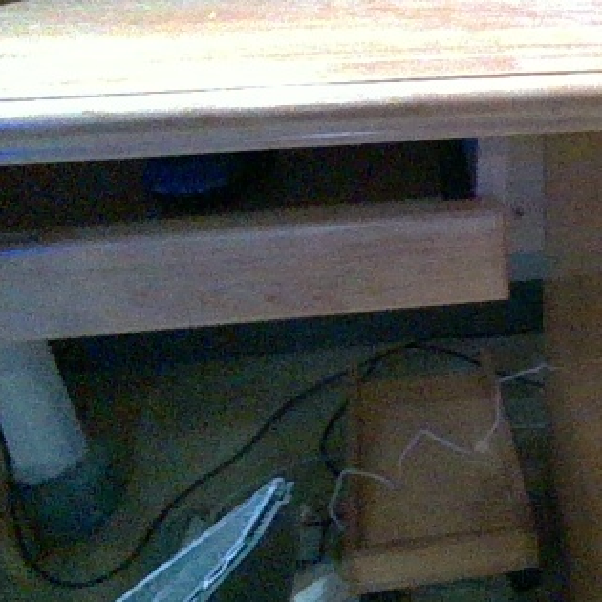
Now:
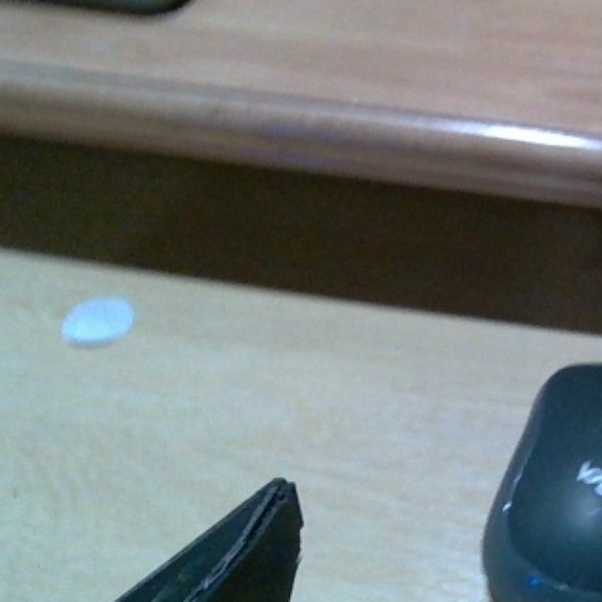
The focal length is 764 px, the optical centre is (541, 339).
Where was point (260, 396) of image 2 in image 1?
out of view
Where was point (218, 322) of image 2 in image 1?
out of view
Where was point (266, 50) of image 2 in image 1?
out of view
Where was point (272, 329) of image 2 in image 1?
out of view
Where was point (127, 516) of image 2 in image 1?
out of view
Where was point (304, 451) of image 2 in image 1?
out of view
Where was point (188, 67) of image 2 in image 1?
out of view
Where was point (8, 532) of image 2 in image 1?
out of view
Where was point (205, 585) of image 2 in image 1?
on the gripper
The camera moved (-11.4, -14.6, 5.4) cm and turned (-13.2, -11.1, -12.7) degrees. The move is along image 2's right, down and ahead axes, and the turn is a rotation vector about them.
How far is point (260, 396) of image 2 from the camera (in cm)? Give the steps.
Match in image 1: out of view, so can't triangulate
Depth by eye ≈ 25.8 cm
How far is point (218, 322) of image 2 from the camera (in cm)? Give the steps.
Match in image 1: out of view, so can't triangulate
Depth by eye ≈ 28.1 cm
